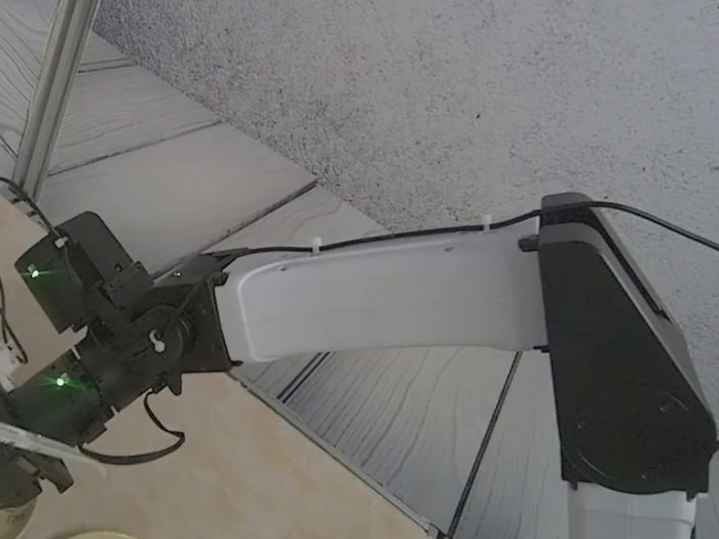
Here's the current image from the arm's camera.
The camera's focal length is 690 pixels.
What depth does the camera see point (151, 506) at? I need it in cm. Format: JSON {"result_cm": 56.9}
From the camera's point of view, which is nearer: point (496, 102) or point (593, 235)? Format: JSON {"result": "point (593, 235)"}
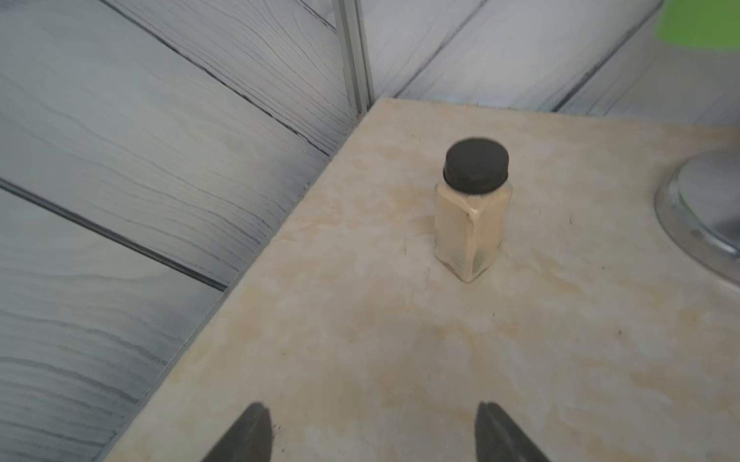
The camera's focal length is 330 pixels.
What depth does the camera see the black-capped jar at (473, 217) at? I need it in cm. Format: JSON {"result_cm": 21.3}
From the camera's point of view, which is nearer: point (615, 413) or point (96, 248)? Format: JSON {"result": "point (615, 413)"}
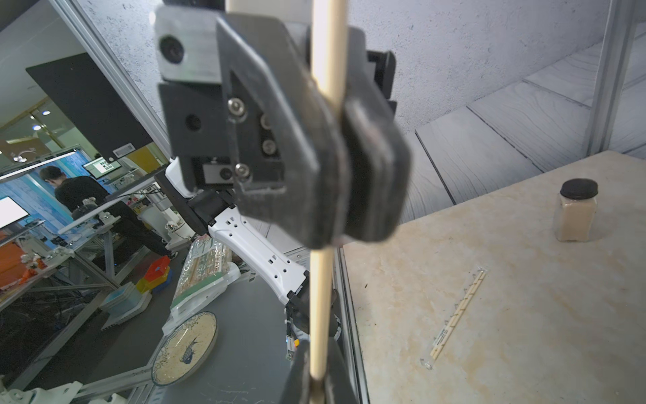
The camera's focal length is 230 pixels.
What depth does the camera see the black-lidded jar at (576, 213) at? I need it in cm. Format: JSON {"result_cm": 38.5}
From the camera's point of view, which is nearer: point (454, 234) or the stick at (316, 385)? Format: JSON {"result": "stick at (316, 385)"}
